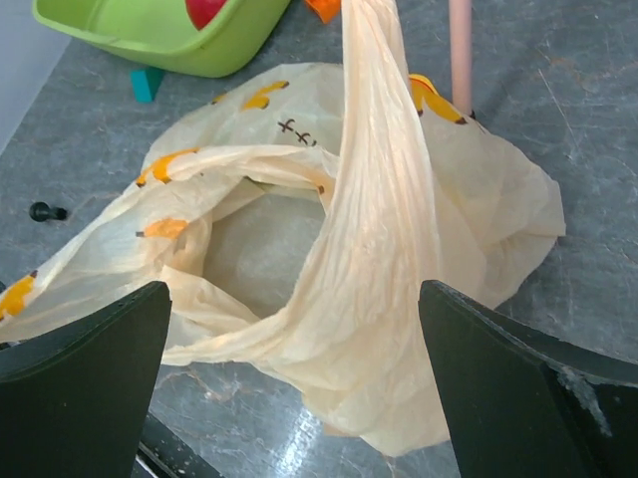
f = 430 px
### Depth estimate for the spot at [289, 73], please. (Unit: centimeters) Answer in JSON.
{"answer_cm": 32.2}

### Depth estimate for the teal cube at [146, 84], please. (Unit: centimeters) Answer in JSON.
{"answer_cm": 48.6}

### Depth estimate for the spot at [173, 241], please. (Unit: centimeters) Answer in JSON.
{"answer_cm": 33.1}

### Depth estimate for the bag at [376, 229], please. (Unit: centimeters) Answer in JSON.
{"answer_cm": 17.5}

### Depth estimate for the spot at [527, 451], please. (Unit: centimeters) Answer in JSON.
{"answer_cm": 8.3}

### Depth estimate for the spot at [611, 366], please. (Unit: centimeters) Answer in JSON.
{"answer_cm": 7.8}

